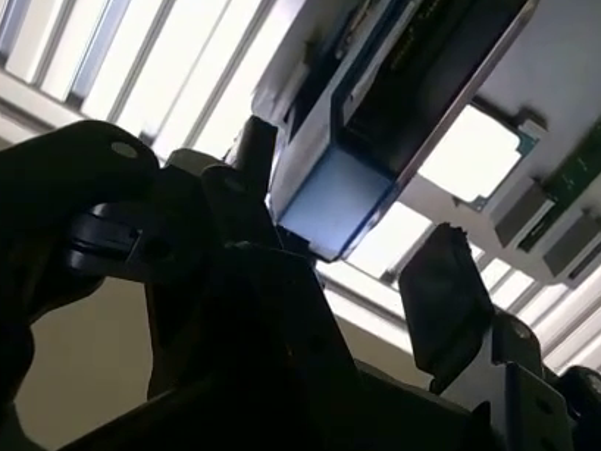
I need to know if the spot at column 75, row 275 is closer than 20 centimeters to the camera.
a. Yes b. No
a. Yes
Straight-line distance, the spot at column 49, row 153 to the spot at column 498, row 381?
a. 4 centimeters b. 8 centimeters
b. 8 centimeters
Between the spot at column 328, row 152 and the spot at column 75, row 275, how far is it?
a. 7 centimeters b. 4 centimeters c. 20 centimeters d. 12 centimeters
a. 7 centimeters
